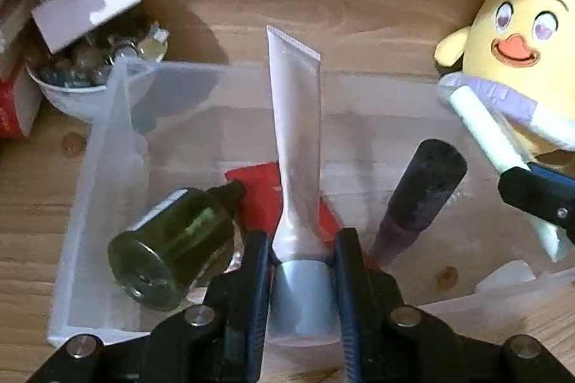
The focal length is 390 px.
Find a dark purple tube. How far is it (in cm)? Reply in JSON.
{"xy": [437, 166], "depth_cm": 17.0}
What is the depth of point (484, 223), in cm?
27.8
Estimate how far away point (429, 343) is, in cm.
6.6
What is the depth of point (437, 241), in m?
0.256
